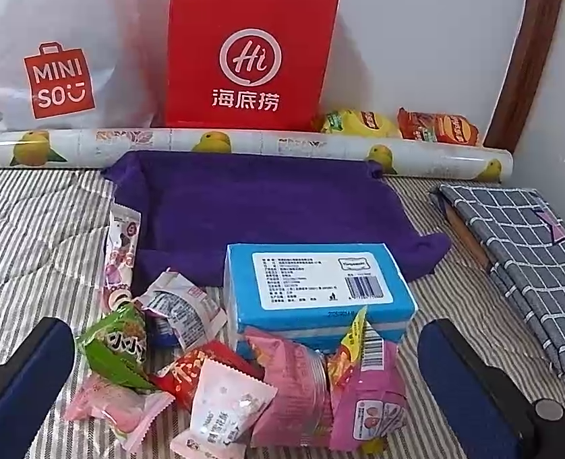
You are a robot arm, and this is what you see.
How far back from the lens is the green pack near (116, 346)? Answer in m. I'd estimate 0.270m.
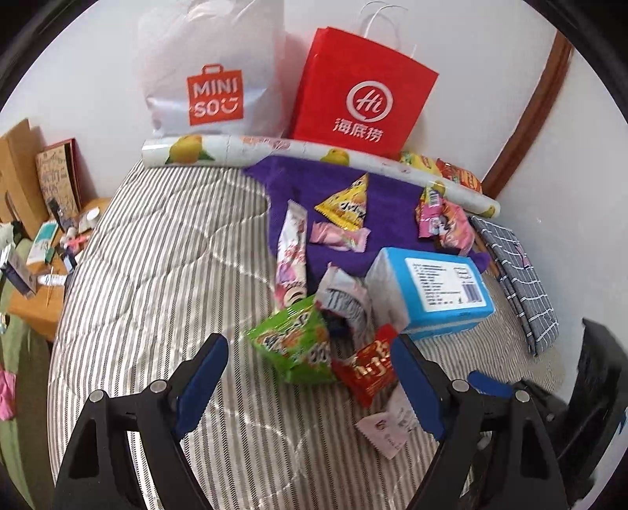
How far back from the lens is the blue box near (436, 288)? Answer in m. I'd estimate 0.226m.
